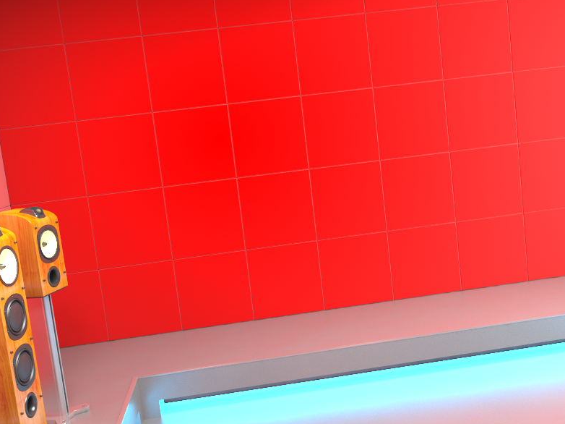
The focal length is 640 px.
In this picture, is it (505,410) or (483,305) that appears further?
(483,305)

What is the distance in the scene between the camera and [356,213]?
446 centimetres

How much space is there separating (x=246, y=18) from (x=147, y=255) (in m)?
1.72

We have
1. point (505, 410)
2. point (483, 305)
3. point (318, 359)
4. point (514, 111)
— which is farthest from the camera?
point (514, 111)

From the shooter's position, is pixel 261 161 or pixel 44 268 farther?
pixel 261 161

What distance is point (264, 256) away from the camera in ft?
14.5

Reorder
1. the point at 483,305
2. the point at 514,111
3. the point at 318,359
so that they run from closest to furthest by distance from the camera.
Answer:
the point at 318,359 < the point at 483,305 < the point at 514,111

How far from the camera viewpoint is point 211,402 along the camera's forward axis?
3786 millimetres

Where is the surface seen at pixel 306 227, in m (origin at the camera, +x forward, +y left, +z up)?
(4.44, -0.17, -0.11)

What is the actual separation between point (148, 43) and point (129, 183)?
0.93 m

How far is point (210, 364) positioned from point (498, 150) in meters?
2.48

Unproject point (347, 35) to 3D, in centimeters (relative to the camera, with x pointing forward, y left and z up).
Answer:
(432, -44, 119)

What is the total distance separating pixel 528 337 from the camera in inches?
151

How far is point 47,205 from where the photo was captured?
4.25 metres

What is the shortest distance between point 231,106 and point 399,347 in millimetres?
1900

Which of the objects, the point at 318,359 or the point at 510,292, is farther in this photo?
the point at 510,292

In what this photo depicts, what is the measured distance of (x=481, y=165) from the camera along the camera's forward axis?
451 cm

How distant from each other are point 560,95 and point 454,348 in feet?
6.61

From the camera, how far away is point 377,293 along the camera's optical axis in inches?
179

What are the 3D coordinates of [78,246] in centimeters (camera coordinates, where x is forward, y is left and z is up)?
(431, 137, -23)

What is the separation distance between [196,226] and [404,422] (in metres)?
1.90

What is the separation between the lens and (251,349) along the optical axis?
387 cm

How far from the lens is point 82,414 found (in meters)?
3.20
